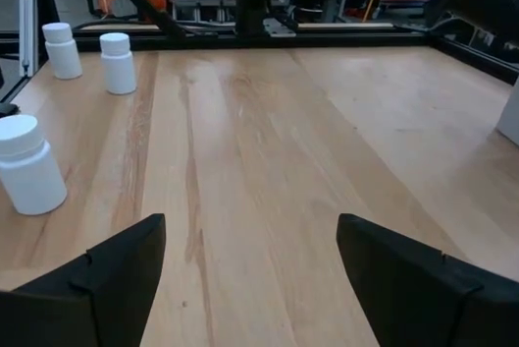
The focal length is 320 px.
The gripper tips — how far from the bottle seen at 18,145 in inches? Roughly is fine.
7
